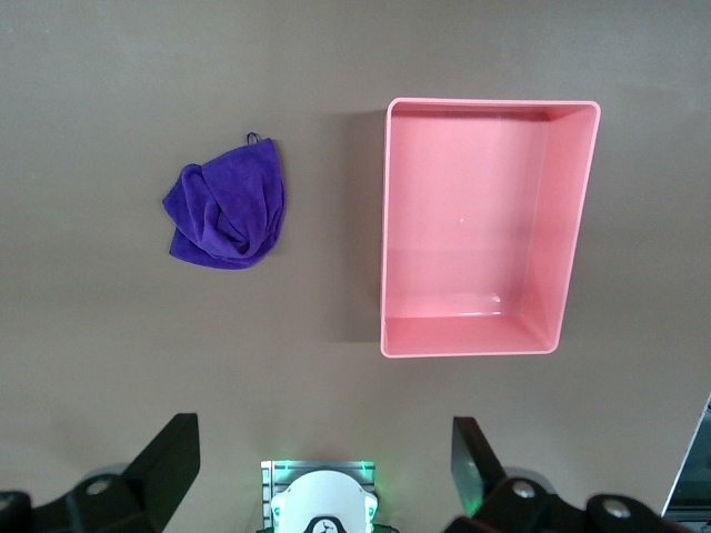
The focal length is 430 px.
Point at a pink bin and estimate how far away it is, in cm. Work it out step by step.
Pixel: (487, 174)
Opposite edges: (384, 226), (577, 231)
Size in pixels = sqrt((577 - 384)^2 + (231 - 226)^2) = 193 px
Physical size: about 24.9 cm
Distance = focal length * physical size / size in pixels = 430 * 24.9 / 193 = 55.5 cm
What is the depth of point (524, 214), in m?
0.614
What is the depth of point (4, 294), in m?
0.613
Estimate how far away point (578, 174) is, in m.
0.520
